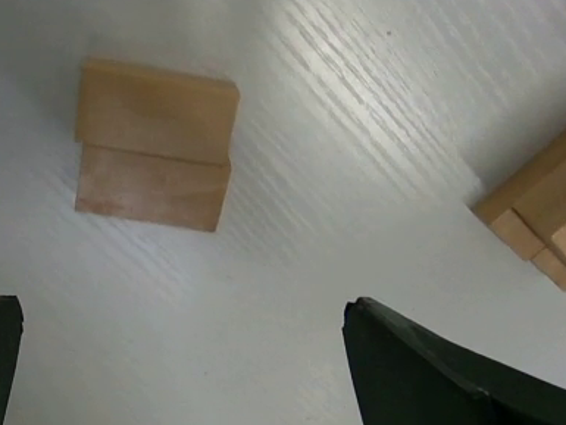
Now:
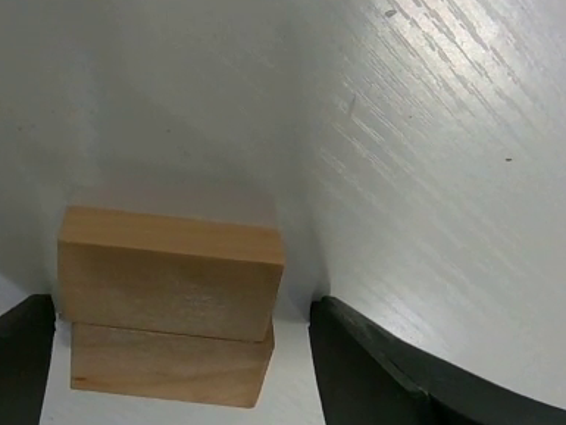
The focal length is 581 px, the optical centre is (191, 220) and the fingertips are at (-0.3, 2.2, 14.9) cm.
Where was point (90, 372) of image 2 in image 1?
[92, 195]
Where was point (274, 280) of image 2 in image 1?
[232, 110]
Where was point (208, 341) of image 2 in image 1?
[183, 166]
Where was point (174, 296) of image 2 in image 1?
[161, 122]
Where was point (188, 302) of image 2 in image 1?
[172, 128]
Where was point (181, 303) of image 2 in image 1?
[167, 131]
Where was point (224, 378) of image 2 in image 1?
[194, 200]
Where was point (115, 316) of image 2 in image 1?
[117, 140]
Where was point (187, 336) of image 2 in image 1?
[169, 159]
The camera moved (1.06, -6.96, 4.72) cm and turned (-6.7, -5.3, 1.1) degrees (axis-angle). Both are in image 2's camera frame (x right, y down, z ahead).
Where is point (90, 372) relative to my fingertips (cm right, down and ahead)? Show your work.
In image 1: (92, 195)
Lens distortion: small
Corrected for the turn = (92, 195) rotated by (6.7, 5.3, -1.1) degrees = (145, 128)
Shift in y = 128 - 372 = -244 px
Pixels from centre = 128 - 220 = -92 px
Depth = (focal length · move down - pixels from centre · move ahead) / shift = (581 · (-6.96) - (-92) · 4.72) / (-244) = (-4043.76 - (-434.24)) / (-244) = -3609.52 / (-244) = 14.8 cm
Right of the camera = (x - centre x) · depth / focal length = (90 - 191) · 14.8 / 581 = -2.6 cm
Down from the camera = (y - centre y) · depth / focal length = (372 - 220) · 14.8 / 581 = 3.9 cm
Offset = (right, down, depth) - fingertips = (-2.6, 3.9, 14.8) - (-0.3, 2.2, 14.9) = (-2.3, 1.7, -0.1) cm
If I closed now, would that point be between the fingertips? maybe
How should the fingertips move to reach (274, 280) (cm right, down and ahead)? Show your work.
In image 1: (232, 110)
Lens distortion: small
Corrected for the turn = (232, 110) rotated by (6.7, 5.3, -1.1) degrees = (286, 35)
Shift in y = 35 - 280 = -245 px
Pixels from centre = 35 - 220 = -185 px
Depth = (focal length · move down - pixels from centre · move ahead) / shift = (581 · (-6.96) - (-185) · 4.72) / (-245) = (-4043.76 - (-873.2)) / (-245) = -3170.56 / (-245) = 12.9 cm
Right of the camera = (x - centre x) · depth / focal length = (274 - 191) · 12.9 / 581 = 1.8 cm
Down from the camera = (y - centre y) · depth / focal length = (280 - 220) · 12.9 / 581 = 1.3 cm
Offset = (right, down, depth) - fingertips = (1.8, 1.3, 12.9) - (-0.3, 2.2, 14.9) = (2.1, -0.9, -2.0) cm
If I closed now, would that point be between the fingertips? no
